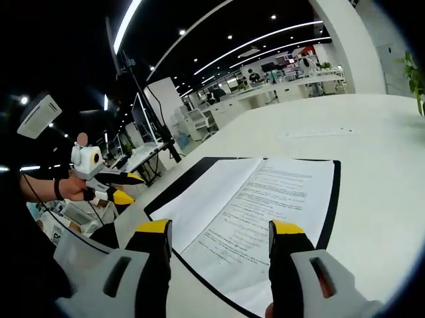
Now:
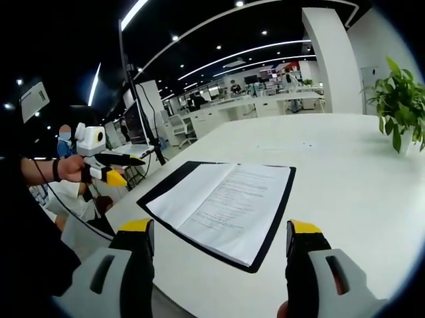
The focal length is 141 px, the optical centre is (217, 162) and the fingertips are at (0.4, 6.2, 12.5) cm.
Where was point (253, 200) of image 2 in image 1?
[287, 215]
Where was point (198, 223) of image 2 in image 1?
[207, 249]
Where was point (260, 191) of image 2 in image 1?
[297, 201]
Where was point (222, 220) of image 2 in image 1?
[240, 248]
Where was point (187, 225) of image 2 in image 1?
[192, 251]
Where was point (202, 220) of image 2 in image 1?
[212, 244]
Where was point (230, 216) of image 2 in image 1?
[252, 243]
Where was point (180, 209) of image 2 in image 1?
[189, 223]
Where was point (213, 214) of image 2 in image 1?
[228, 237]
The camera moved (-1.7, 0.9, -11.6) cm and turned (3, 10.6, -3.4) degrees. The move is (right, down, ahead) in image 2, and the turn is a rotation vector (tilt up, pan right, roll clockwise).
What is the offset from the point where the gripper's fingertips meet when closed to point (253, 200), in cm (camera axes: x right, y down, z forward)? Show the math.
In image 1: (287, 215)
Lens distortion: too large to triangulate
Depth by eye: about 31.5 cm
Right of the camera: about 8.3 cm
Down from the camera: about 9.0 cm
From the fingertips = (right, down, depth) - fingertips = (8.3, 9.0, 31.5) - (0.4, 6.2, 12.5) = (7.9, 2.8, 19.0) cm
Between the fingers? no
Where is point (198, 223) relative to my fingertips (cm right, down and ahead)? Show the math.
In image 1: (207, 249)
Lens distortion: too large to triangulate
Depth by eye: about 29.6 cm
Right of the camera: about -4.3 cm
Down from the camera: about 14.0 cm
From the fingertips = (right, down, depth) - fingertips = (-4.3, 14.0, 29.6) - (0.4, 6.2, 12.5) = (-4.7, 7.8, 17.1) cm
Between the fingers? no
